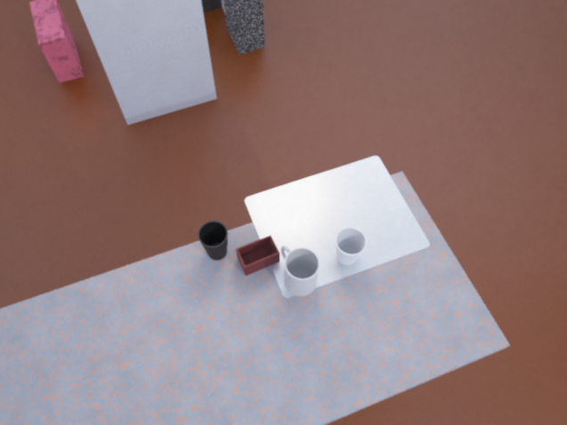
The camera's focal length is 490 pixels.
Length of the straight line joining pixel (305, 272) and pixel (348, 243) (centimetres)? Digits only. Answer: 13
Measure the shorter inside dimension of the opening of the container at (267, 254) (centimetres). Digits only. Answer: 5
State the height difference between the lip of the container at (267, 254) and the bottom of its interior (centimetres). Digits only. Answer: 5
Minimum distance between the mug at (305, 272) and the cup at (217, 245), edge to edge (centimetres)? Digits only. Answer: 13
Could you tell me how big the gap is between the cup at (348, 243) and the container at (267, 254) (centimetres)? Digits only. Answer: 13
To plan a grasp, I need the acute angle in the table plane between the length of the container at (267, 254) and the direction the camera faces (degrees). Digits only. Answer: 64
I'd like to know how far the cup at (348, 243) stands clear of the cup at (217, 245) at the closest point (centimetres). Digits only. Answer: 26
